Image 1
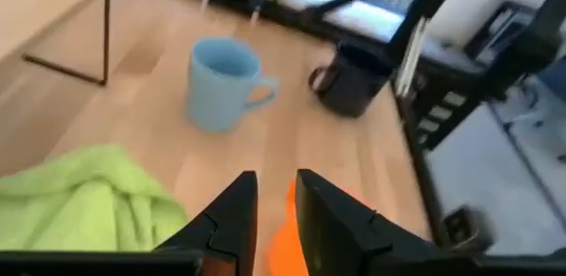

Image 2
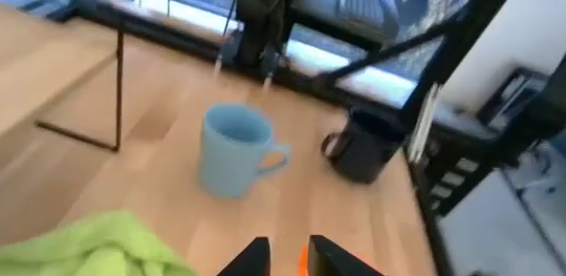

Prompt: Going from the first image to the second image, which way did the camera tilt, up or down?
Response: up

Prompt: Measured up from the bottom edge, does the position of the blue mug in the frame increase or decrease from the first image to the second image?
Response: decrease

